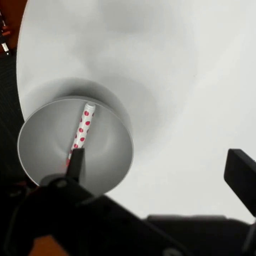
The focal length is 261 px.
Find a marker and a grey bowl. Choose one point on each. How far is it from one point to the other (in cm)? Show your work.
Marker: at (82, 129), depth ≈ 42.0 cm
Grey bowl: at (46, 139), depth ≈ 42.9 cm
Gap across the image ≈ 6.0 cm
Depth gap = 42.9 − 42.0 = 0.9 cm
Straight-line distance = √(gap across the image² + depth gap²) = √(6.0² + 0.9²) = 6.1 cm
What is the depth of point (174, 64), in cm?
39.6
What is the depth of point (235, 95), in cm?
41.8
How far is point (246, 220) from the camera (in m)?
0.546
